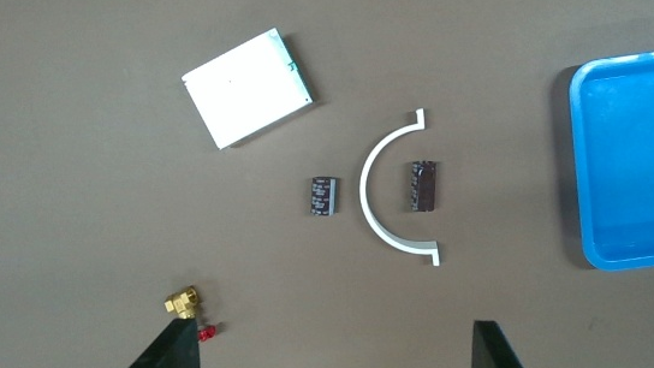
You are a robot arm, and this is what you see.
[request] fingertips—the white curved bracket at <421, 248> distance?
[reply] ~17.2 in.
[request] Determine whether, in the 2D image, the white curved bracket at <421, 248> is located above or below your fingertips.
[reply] Above.
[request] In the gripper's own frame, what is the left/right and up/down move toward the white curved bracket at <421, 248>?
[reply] Right: 3.2 in, then down: 2.9 in.
